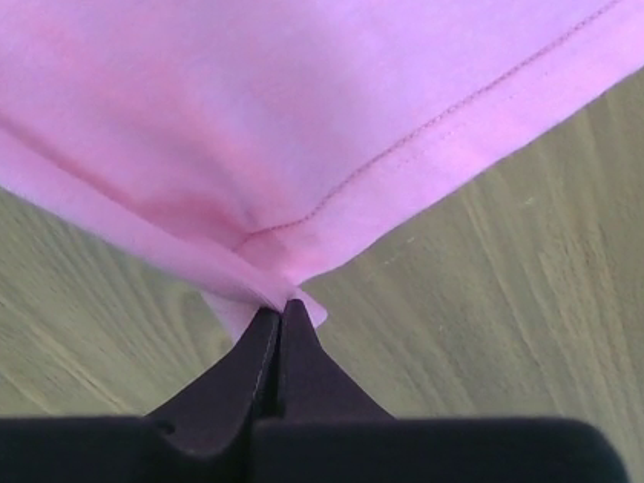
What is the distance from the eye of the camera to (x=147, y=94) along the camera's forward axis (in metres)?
0.149

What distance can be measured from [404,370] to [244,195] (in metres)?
0.099

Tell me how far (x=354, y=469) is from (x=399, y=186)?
15.1 centimetres

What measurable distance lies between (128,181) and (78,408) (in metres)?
0.090

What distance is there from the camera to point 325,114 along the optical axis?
0.163 m

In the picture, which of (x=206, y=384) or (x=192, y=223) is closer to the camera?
(x=206, y=384)

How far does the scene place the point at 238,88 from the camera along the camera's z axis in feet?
0.504

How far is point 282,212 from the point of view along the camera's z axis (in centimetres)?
17.6

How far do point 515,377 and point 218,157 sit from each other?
0.509ft

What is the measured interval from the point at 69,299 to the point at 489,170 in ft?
0.436

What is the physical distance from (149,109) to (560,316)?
16.7 centimetres

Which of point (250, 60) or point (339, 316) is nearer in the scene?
point (250, 60)

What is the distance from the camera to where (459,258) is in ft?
0.668

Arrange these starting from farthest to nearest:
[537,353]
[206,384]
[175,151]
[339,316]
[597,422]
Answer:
[597,422]
[537,353]
[339,316]
[175,151]
[206,384]

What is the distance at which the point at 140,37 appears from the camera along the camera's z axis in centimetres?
14.2

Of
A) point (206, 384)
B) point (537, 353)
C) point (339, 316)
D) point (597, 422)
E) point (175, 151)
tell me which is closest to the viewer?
point (206, 384)

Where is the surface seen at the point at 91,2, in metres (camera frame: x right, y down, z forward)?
(-0.053, -0.055, 0.136)

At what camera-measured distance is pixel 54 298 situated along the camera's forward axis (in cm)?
17.8

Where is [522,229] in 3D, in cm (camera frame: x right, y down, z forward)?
(6.6, -0.4, 20.2)

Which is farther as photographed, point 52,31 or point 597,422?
point 597,422

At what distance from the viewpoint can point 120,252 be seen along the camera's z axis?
0.174 meters

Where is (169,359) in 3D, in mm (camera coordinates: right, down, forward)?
(-51, 39, 201)

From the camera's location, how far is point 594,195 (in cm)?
20.1
